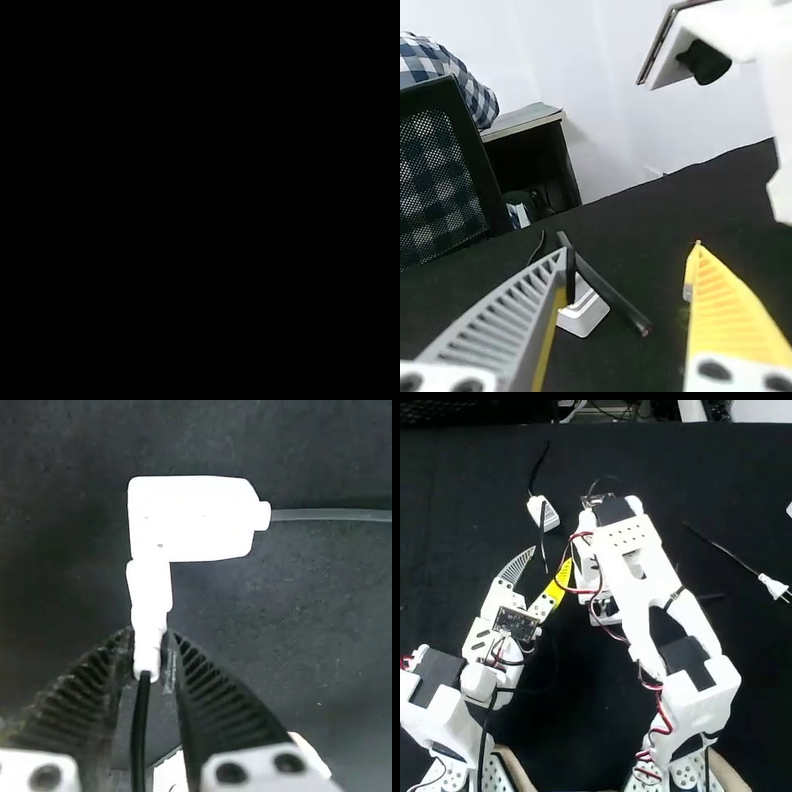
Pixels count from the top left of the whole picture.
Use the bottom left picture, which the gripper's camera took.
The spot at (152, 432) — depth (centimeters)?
13.4

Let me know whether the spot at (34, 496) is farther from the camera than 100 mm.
Yep

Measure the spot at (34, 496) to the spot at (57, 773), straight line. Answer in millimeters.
114

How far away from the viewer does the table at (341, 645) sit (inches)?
8.2

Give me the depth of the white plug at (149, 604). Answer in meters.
0.130

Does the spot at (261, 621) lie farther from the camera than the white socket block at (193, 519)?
Yep

